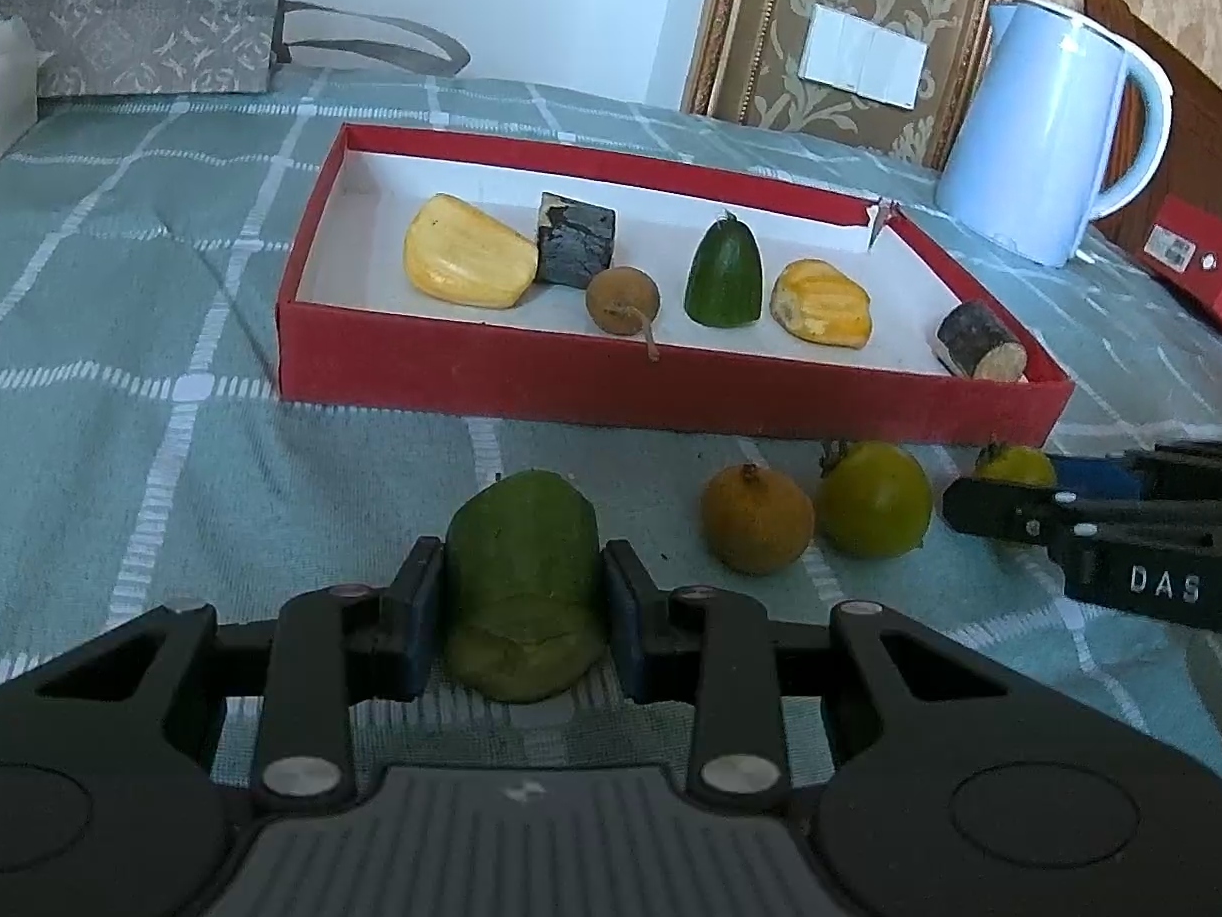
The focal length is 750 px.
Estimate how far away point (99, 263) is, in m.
0.266
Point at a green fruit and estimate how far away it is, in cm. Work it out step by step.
Location: (727, 268)
Edges: (723, 217), (723, 327)
Apparent size = 327 - 217 = 110 px
Real size ≈ 4.6 cm
Depth = focal length * real size / apparent size = 750 * 4.6 / 110 = 31.4 cm
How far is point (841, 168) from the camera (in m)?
0.635
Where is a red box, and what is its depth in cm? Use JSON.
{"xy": [538, 363], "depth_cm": 21.8}
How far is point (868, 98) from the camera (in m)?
0.790
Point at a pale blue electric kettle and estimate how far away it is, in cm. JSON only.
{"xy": [1027, 164], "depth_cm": 53.6}
